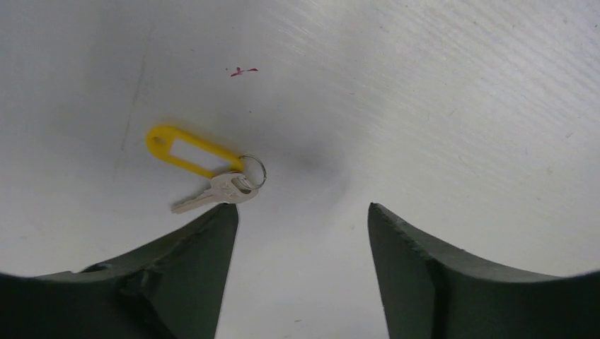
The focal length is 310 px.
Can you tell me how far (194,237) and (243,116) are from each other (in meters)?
0.068

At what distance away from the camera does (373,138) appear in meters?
0.157

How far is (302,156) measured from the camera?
0.534 feet

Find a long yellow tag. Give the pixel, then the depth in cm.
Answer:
(186,150), 15.5 cm

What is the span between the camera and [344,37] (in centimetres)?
12.3

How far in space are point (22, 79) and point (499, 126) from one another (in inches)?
8.68

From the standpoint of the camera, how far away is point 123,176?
164mm

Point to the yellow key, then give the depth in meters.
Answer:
(209, 194), 0.176 meters

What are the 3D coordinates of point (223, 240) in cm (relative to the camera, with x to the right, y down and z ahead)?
(-3.3, 2.8, 12.7)

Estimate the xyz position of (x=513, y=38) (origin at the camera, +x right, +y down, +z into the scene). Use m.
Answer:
(0.088, -0.056, 0.128)

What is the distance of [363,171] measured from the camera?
172mm

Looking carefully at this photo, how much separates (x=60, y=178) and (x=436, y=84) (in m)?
0.197

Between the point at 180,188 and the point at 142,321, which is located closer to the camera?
the point at 142,321

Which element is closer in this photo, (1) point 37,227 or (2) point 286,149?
(2) point 286,149

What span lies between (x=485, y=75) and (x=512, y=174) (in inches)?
2.93

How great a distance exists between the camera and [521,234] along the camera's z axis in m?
0.220

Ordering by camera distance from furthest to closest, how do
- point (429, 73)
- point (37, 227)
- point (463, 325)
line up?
point (37, 227)
point (429, 73)
point (463, 325)

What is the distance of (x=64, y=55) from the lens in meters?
0.122

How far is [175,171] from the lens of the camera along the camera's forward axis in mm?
164
